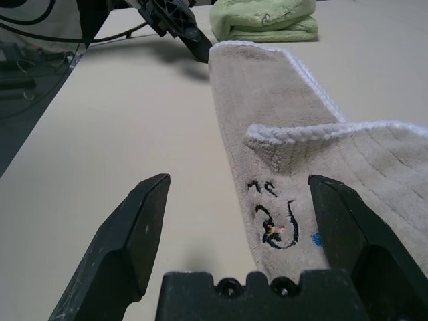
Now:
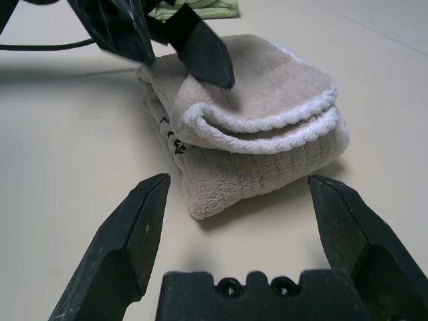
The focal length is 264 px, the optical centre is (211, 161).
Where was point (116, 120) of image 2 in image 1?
[180, 150]
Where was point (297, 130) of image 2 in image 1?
moved
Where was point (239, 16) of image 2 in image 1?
[317, 40]
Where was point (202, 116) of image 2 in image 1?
moved
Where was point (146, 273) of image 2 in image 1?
on the gripper
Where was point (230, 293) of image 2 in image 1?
on the gripper
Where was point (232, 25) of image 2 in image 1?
[309, 49]
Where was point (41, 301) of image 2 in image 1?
out of view
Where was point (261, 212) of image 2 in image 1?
hidden
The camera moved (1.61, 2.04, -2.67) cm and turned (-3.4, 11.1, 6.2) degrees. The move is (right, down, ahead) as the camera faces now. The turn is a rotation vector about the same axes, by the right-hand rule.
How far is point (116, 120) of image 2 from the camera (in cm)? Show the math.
Same point in image 1: (180, 150)
Lens distortion: small
With the camera's turn undone = (180, 150) rotated by (3.4, -11.1, -6.2) degrees = (124, 140)
Disparity in y = 140 - 120 = 20 px
Pixels from centre = 140 - 161 = -21 px
Depth = (focal length × move down - pixels from centre × move ahead) / disparity = (264 × 2.04 - (-21) × (-2.67)) / 20 = (538.56 - 56.07) / 20 = 482.49 / 20 = 24.1 cm
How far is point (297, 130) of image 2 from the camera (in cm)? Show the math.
Same point in image 1: it moved, so can't triangulate
Estimated depth ≈ 15.7 cm
